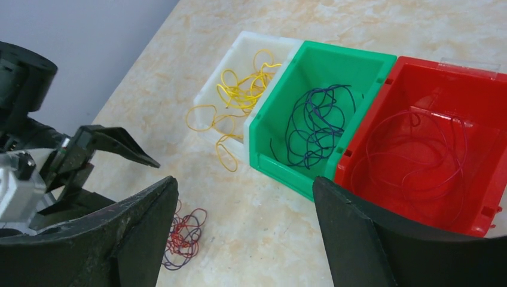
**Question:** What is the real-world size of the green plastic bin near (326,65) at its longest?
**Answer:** 18 cm.

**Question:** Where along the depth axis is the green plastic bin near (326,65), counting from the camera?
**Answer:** 34 cm.

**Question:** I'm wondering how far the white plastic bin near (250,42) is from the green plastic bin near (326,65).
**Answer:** 13 cm.

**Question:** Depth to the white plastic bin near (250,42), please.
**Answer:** 41 cm.

